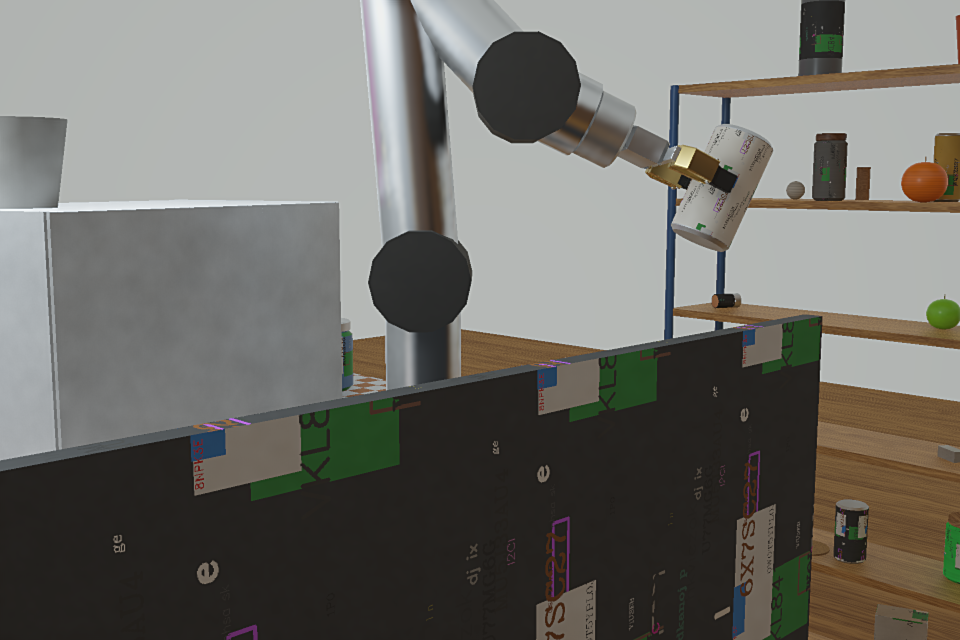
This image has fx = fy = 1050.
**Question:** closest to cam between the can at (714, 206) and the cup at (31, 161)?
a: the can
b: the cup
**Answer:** b: the cup

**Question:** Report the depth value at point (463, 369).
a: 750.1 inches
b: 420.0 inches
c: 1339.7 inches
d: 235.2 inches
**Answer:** d: 235.2 inches

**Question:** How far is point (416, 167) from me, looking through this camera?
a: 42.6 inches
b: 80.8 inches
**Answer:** a: 42.6 inches

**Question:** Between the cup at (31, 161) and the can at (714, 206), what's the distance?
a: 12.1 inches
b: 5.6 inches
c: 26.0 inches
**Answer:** c: 26.0 inches

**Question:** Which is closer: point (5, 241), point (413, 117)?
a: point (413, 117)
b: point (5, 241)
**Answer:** b: point (5, 241)

